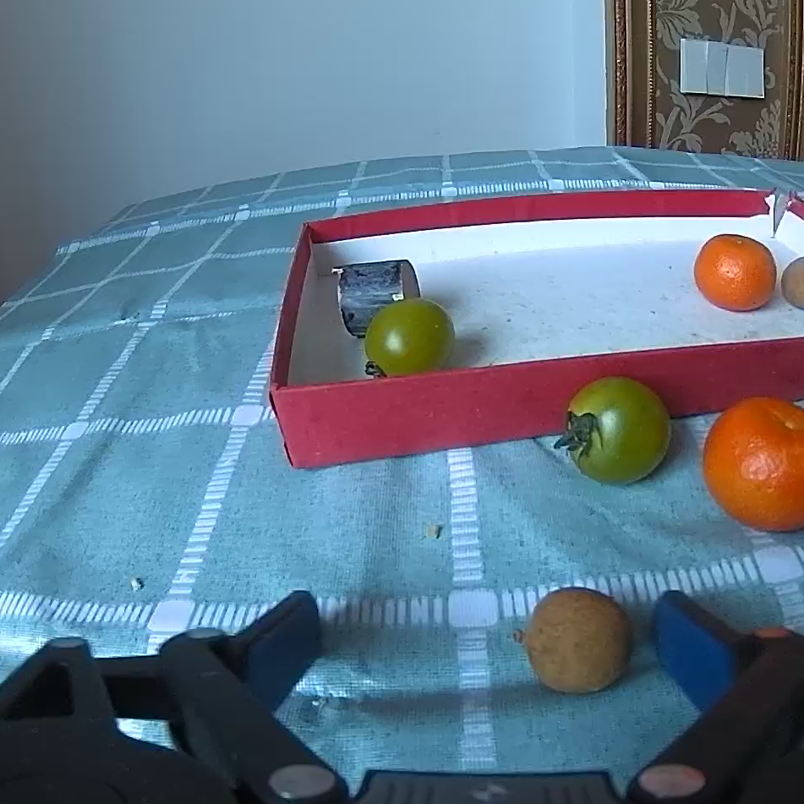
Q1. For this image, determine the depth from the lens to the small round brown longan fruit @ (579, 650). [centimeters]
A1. 13.6cm

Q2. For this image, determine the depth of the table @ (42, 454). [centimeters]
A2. 23.5cm

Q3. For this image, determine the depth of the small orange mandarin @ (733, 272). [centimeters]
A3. 29.1cm

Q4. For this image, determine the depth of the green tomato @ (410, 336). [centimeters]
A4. 23.7cm

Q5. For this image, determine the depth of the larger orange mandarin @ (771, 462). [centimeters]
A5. 17.2cm

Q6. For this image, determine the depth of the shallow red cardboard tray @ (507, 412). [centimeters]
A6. 21.6cm

